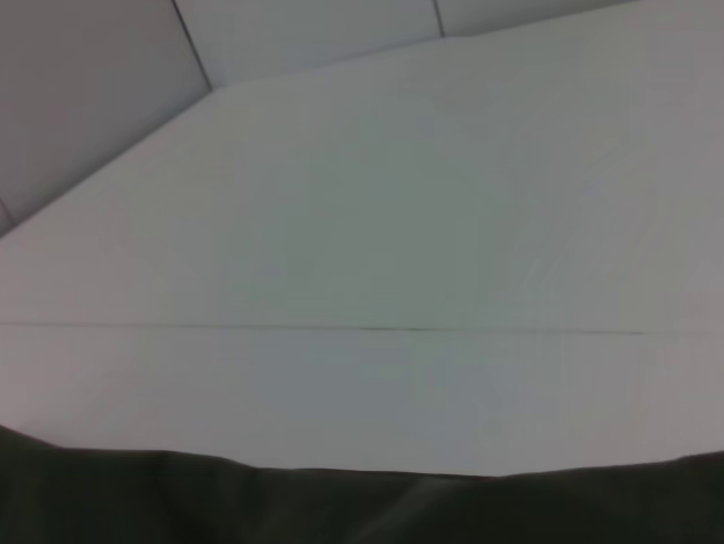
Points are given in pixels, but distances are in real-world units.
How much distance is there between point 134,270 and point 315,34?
1.747 feet

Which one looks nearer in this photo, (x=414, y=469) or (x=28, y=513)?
(x=414, y=469)

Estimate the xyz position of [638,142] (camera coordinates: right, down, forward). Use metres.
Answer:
(0.196, -0.092, 0.499)

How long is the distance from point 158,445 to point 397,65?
64.3 cm

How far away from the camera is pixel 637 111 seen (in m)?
0.541

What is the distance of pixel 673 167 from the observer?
1.484ft

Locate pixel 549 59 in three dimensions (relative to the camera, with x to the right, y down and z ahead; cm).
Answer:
(19.0, -21.5, 71.6)

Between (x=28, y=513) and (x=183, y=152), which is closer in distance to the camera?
(x=28, y=513)

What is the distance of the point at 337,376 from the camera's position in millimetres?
380

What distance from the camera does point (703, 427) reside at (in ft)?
0.897

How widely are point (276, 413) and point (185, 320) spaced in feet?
0.503

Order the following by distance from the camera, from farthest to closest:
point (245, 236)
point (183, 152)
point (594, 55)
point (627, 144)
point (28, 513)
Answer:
1. point (183, 152)
2. point (594, 55)
3. point (245, 236)
4. point (627, 144)
5. point (28, 513)

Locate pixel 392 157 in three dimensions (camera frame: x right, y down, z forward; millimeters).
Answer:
(27, -104, 633)

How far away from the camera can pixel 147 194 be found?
2.583 ft

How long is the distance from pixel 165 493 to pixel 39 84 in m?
0.738

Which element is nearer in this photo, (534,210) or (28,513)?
(28,513)

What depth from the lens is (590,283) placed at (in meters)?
0.376

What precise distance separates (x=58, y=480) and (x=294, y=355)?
141 mm

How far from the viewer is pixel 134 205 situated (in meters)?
0.769

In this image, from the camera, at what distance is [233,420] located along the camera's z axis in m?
0.378

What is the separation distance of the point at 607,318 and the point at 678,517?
12.5 cm

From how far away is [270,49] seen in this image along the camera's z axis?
104.6cm

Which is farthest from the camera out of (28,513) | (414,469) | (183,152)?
(183,152)
